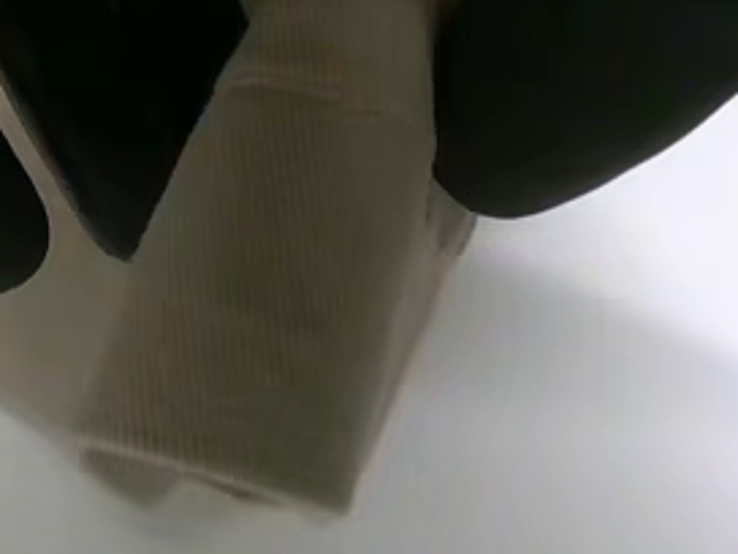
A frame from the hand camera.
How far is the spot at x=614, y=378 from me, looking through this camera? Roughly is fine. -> 22cm.
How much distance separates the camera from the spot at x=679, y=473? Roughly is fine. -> 21cm.
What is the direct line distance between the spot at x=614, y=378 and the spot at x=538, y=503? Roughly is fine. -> 3cm.
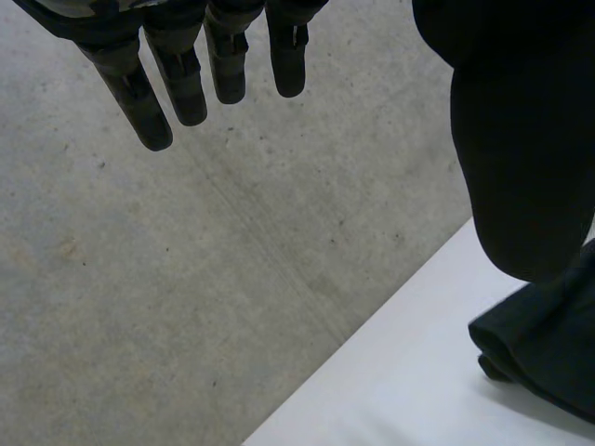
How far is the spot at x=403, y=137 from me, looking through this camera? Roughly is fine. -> 75cm.
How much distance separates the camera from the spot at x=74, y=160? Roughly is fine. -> 58cm.
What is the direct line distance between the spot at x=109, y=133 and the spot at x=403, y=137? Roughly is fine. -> 55cm.
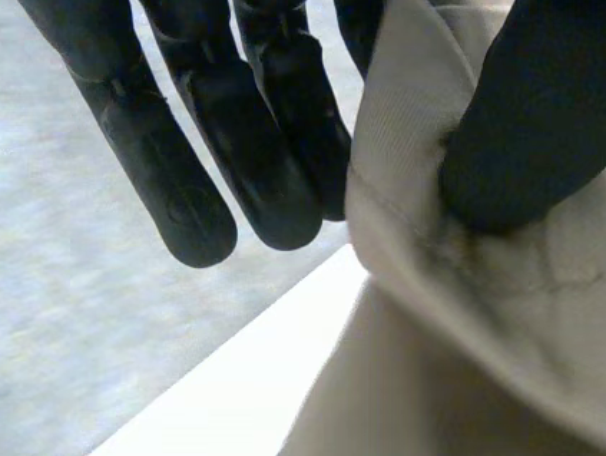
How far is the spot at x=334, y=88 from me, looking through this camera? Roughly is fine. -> 68cm.
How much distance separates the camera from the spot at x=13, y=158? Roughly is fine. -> 55cm.
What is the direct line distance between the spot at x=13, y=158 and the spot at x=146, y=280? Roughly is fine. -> 17cm.
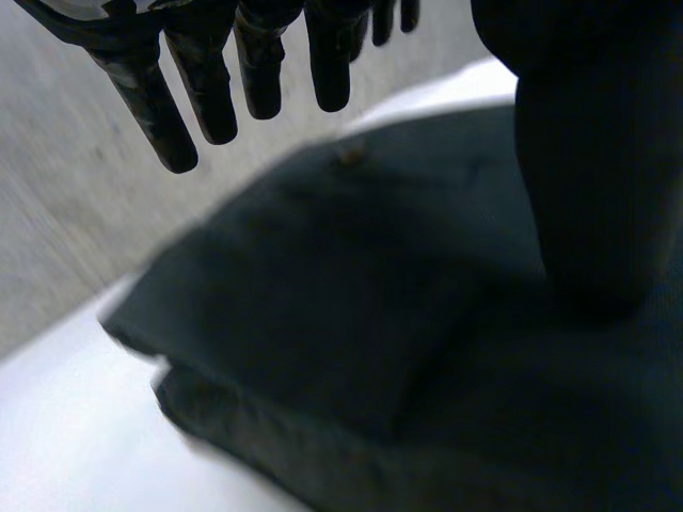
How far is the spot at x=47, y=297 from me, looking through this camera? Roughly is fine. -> 51cm.
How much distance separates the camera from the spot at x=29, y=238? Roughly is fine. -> 50cm.
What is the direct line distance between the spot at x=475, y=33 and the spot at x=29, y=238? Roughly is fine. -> 105cm.
